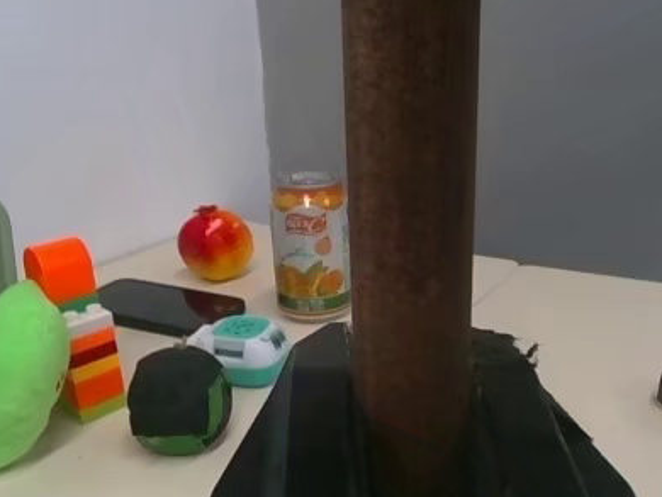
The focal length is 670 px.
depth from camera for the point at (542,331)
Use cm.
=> about 50.9 cm
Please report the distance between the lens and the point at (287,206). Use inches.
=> about 20.5 in
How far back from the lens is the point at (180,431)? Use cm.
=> about 36.0 cm
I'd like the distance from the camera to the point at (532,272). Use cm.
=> about 63.0 cm
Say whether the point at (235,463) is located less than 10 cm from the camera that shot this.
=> yes
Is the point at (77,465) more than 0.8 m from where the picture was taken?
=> no
